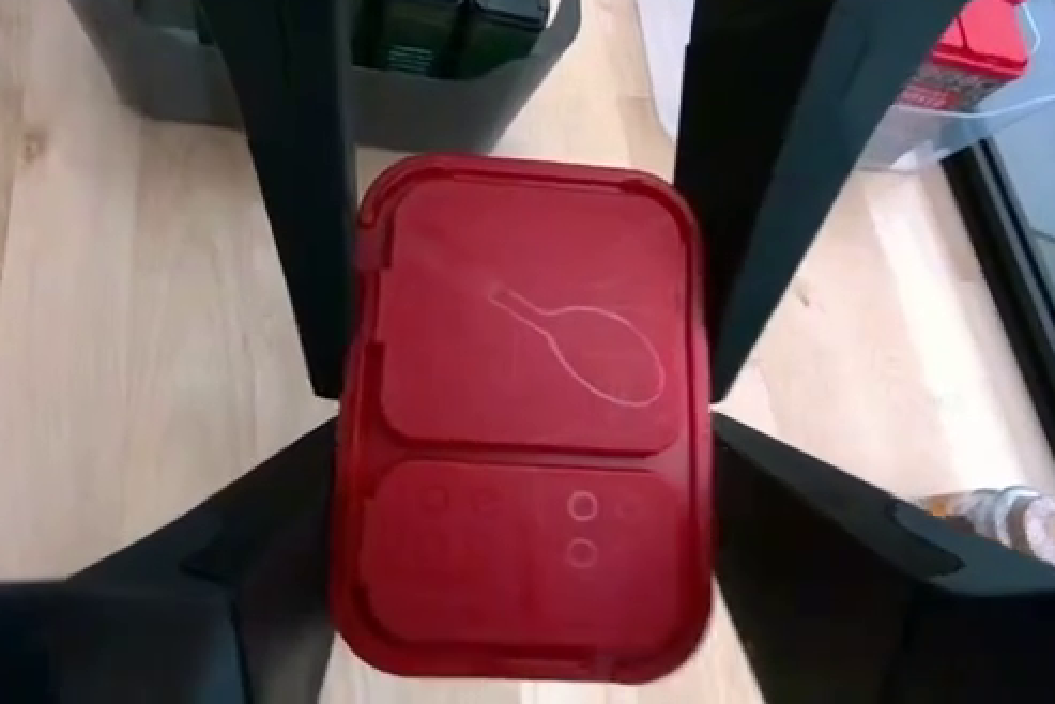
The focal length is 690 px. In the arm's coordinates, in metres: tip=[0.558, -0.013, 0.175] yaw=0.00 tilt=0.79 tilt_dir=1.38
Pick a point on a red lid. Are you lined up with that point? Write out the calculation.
Red lid: pixel (518, 405)
Going straight down, the gripper lands at: (523, 439)
Gap right in the picture ≈ -0.008 m
Gap up in the picture ≈ -0.003 m
Picture right, in the arm's axes = (cos(yaw), sin(yaw)) = (cos(0.00), sin(0.00)) = (1.000, 0.000)
Picture up, in the arm's axes = (-sin(yaw), cos(yaw)) = (0.000, 1.000)
Move = gap right × picture right + gap up × picture up = -0.008 × (1.000, 0.000) + (-0.003) × (0.000, 1.000) = (-0.008, -0.003) m
New position = tip + move = (0.558, -0.013) + (-0.008, -0.003) = (0.550, -0.016) m
Length of the move = √((-0.008)² + (-0.003)²) = 0.009 m
Lined up (within 0.02 m)? 0.009 < 0.02, so yes
